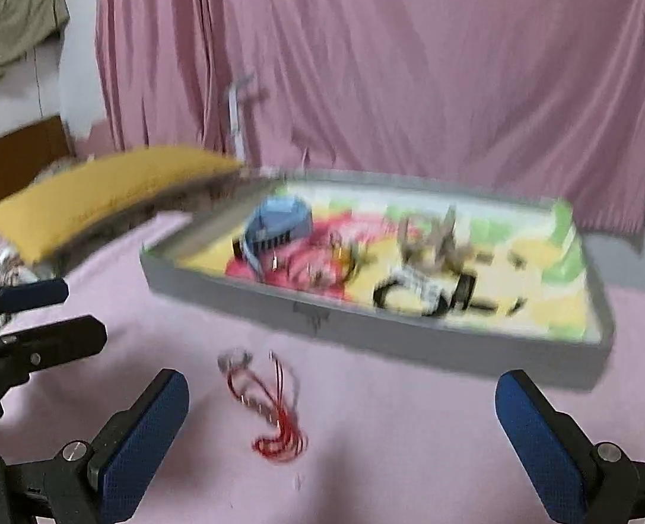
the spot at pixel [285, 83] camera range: 1250 mm.
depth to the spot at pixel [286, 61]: 1194 mm.
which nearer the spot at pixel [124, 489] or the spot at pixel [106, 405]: The spot at pixel [124, 489].
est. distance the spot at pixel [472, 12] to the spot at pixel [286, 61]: 677 mm.
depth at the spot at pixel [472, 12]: 845 mm.
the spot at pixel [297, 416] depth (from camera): 187 mm.
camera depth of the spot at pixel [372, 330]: 205 mm.
